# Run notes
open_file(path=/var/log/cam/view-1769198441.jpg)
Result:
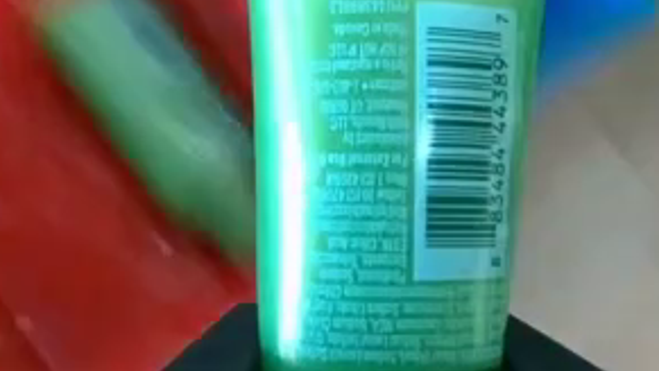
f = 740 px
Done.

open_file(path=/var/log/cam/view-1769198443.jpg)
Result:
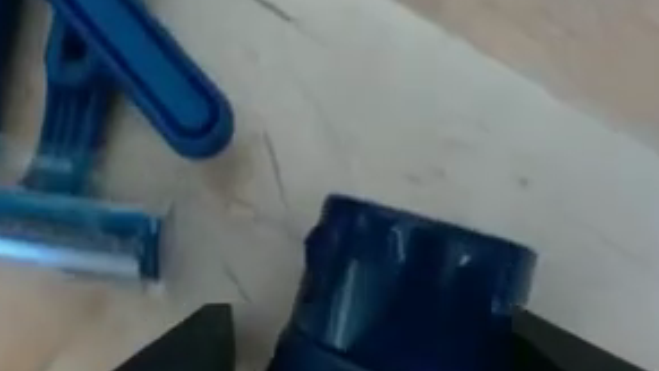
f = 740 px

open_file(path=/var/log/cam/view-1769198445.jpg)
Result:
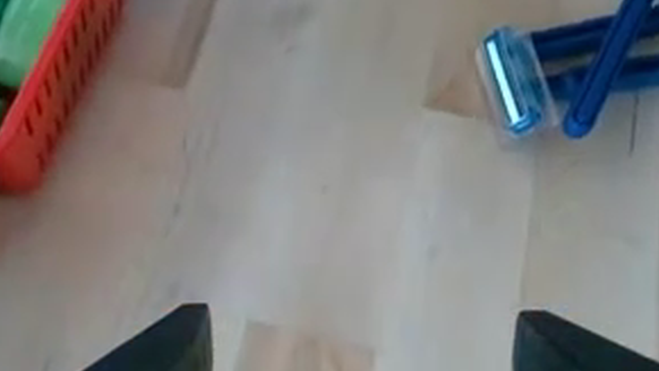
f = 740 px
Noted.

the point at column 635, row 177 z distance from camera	0.27 meters.
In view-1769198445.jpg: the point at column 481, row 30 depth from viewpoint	0.29 meters.
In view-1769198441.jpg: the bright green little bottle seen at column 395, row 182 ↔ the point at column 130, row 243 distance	0.16 meters.
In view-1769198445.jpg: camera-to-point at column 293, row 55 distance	0.28 meters.
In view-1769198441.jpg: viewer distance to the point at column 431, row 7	0.08 meters.
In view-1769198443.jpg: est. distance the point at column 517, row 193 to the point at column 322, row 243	0.03 meters.
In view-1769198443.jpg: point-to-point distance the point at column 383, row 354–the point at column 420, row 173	0.03 meters.
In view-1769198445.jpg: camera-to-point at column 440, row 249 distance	0.25 meters.
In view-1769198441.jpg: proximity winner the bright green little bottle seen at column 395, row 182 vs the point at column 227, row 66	The bright green little bottle seen at column 395, row 182.
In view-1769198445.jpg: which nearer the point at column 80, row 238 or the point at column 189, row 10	The point at column 80, row 238.
